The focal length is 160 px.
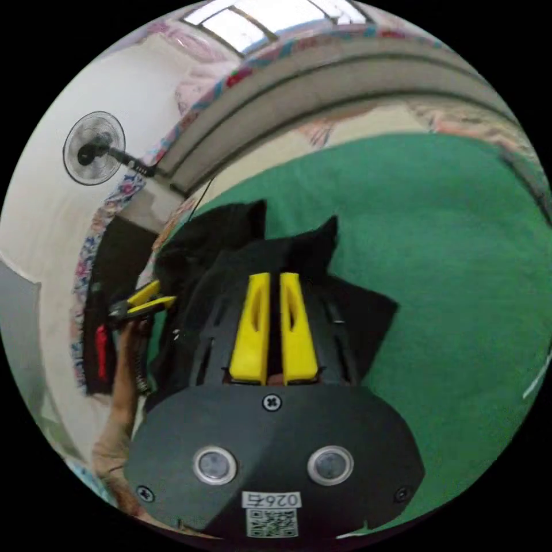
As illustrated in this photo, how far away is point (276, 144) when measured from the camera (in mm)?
508

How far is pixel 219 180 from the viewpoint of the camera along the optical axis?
0.694 metres

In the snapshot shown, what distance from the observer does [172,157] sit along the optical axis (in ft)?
3.738

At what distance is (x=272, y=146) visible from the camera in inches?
20.19

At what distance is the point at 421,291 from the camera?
0.474 feet

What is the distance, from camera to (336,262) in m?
0.216

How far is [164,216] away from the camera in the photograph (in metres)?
1.563

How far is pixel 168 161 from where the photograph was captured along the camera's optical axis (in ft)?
3.872

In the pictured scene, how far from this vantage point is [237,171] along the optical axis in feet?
1.967

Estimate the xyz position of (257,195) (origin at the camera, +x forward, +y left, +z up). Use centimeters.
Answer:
(38.2, 5.3, 21.4)

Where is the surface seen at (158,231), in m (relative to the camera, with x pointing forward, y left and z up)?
(1.415, 1.282, 0.508)
